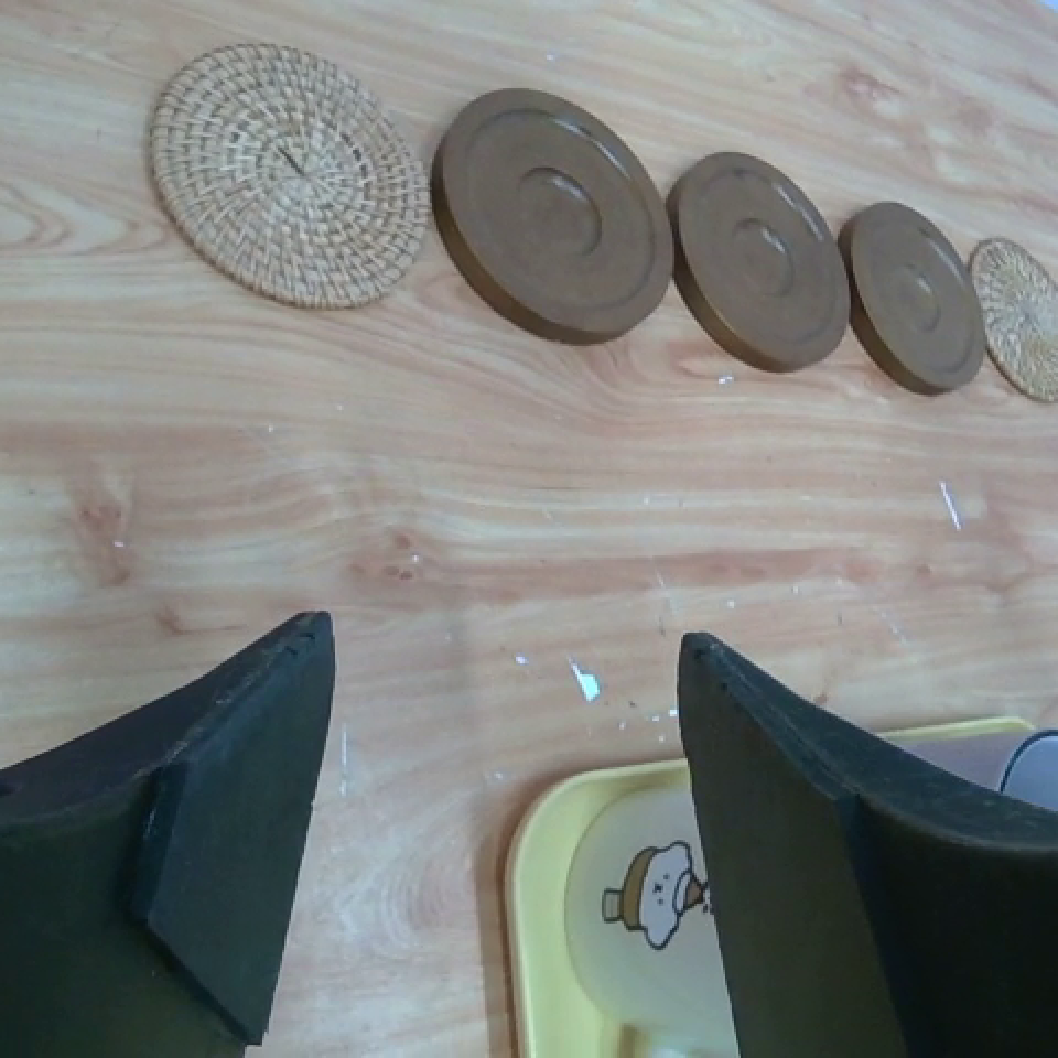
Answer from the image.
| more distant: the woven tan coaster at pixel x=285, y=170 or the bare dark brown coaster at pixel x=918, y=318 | the bare dark brown coaster |
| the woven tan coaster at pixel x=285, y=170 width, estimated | 0.10 m |
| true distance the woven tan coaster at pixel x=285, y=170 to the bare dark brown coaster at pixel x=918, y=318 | 0.34 m |
